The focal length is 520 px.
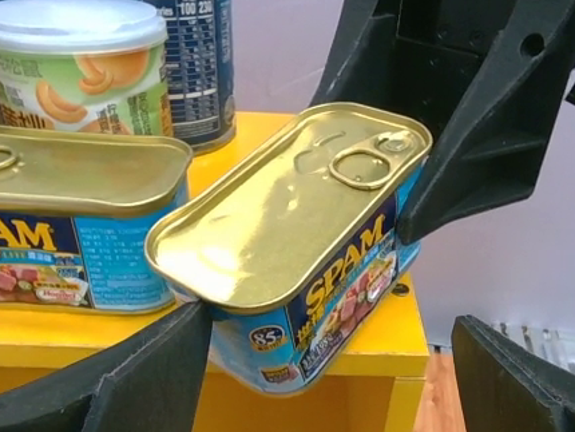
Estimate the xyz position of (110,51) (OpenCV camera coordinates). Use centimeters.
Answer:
(-7.0, -6.5, 21.8)

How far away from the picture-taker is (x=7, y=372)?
14.74 inches

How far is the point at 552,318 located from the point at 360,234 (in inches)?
25.41

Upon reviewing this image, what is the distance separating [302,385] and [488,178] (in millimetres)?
113

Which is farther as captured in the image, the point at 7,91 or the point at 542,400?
the point at 7,91

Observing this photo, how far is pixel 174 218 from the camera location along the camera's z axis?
0.156 metres

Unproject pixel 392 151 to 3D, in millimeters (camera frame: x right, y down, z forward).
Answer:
(35, -21, 172)

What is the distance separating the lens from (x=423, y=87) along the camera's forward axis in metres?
0.236

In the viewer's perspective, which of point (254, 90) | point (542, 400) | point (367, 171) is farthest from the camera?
point (254, 90)

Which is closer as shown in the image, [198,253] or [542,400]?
[542,400]

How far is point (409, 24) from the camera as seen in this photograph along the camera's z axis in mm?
234

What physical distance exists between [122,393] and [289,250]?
6.5 centimetres

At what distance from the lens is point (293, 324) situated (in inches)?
5.52

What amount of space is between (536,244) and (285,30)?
15.63 inches

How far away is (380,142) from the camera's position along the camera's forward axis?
17.7 cm

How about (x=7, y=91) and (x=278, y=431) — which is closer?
(x=7, y=91)

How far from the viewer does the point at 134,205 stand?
173 mm

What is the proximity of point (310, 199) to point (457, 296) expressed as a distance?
0.590 meters

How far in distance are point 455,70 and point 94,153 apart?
0.151 metres

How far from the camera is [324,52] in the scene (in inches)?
22.56

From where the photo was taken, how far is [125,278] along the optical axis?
189mm

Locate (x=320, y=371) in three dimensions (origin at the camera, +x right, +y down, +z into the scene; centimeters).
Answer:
(1.1, 5.0, 16.6)

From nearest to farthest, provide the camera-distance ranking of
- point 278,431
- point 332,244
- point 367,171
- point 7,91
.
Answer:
1. point 332,244
2. point 367,171
3. point 7,91
4. point 278,431
